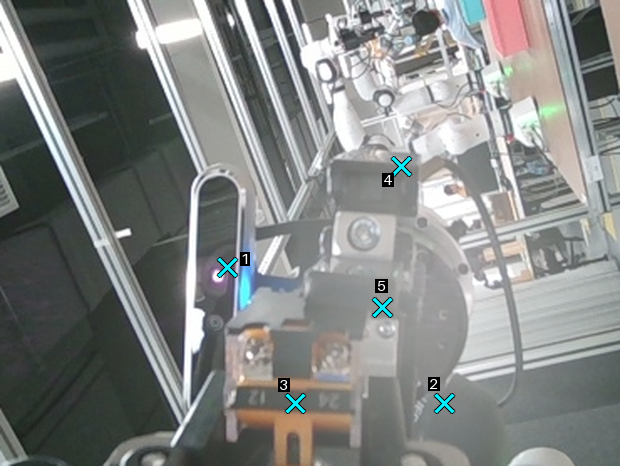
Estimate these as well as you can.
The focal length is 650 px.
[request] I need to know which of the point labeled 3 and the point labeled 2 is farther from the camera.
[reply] The point labeled 2
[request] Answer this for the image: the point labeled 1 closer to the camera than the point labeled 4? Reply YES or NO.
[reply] NO
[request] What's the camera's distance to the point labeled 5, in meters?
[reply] 0.156 meters
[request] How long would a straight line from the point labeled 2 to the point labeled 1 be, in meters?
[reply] 0.133 meters
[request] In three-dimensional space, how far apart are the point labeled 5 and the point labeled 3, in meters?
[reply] 0.034 meters
